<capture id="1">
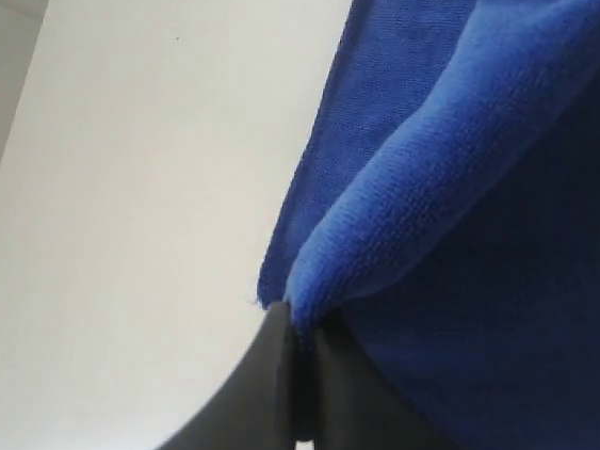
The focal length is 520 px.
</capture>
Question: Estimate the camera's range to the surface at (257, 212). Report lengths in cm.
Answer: 26.2 centimeters

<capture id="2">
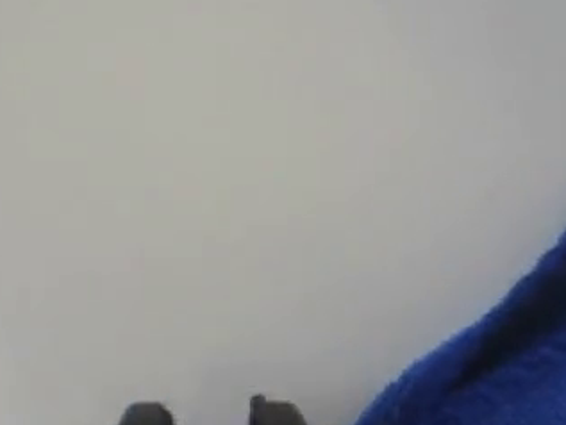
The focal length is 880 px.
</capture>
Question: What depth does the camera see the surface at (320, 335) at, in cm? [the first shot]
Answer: 10.0 centimeters

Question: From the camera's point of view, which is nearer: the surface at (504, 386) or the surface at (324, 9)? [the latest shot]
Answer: the surface at (504, 386)

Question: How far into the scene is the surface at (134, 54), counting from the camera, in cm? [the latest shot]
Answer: 15.5 centimeters

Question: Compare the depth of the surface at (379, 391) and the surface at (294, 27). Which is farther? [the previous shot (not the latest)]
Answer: the surface at (294, 27)

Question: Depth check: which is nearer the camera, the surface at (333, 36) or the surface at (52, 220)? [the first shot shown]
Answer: the surface at (333, 36)

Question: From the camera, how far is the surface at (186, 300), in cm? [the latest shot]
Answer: 14.7 centimeters

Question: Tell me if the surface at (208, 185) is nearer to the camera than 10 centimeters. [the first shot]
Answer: no

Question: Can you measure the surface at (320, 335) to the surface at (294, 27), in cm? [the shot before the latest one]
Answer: 20.2 centimeters

